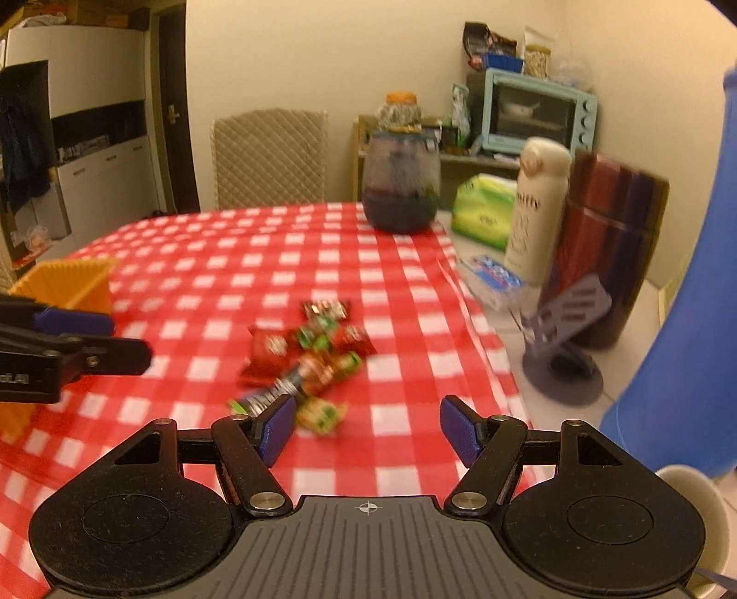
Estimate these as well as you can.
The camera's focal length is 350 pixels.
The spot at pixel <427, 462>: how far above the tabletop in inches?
It's 0.0 inches up.

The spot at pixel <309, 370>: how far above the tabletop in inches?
Its height is 1.0 inches.

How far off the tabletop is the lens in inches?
The camera is at 8.2 inches.

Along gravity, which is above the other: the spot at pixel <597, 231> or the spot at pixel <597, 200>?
The spot at pixel <597, 200> is higher.

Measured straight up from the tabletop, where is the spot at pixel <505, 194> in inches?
Its height is 3.2 inches.

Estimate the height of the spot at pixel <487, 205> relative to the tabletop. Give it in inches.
It's 2.2 inches up.

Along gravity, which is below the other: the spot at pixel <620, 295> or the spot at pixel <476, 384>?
The spot at pixel <476, 384> is lower.

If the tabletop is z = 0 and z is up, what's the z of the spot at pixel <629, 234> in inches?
Its height is 5.1 inches.

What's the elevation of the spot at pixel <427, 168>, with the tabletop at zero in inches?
It's 4.2 inches up.

